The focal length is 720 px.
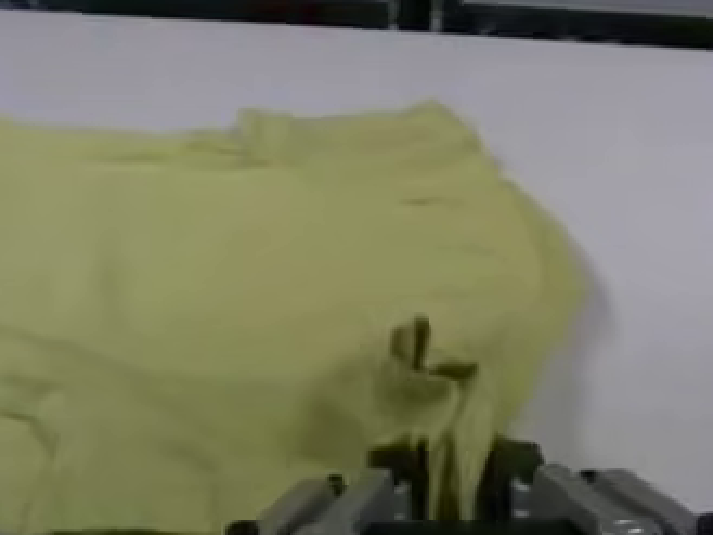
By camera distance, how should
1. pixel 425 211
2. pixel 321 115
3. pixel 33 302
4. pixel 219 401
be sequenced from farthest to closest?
pixel 321 115 > pixel 425 211 > pixel 33 302 > pixel 219 401

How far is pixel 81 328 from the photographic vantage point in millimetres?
345

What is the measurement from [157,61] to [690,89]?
1.444 ft

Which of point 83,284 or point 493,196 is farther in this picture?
point 493,196

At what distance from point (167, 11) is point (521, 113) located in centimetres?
111.1

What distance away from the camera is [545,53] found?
632 mm

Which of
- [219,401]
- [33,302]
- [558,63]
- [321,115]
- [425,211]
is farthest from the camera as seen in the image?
[558,63]

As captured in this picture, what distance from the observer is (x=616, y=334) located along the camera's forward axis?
1.087ft

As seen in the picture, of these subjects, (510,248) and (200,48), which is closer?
(510,248)

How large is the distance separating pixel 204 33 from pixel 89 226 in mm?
325

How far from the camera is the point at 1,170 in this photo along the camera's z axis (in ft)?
1.558

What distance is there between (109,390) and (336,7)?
1.155 metres

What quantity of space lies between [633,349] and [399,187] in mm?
177

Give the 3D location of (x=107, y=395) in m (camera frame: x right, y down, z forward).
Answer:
(-0.101, 0.053, 0.306)

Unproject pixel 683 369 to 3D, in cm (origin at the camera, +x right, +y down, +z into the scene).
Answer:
(14.9, 4.6, 31.0)

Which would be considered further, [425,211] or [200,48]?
[200,48]

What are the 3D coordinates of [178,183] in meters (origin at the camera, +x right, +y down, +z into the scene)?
(-0.105, -0.050, 0.451)

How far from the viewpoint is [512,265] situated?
0.367 metres

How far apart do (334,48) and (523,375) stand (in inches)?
16.81

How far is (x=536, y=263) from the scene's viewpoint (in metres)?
0.367

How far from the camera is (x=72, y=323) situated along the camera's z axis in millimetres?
348

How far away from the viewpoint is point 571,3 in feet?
3.531

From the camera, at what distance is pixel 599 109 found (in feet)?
1.754
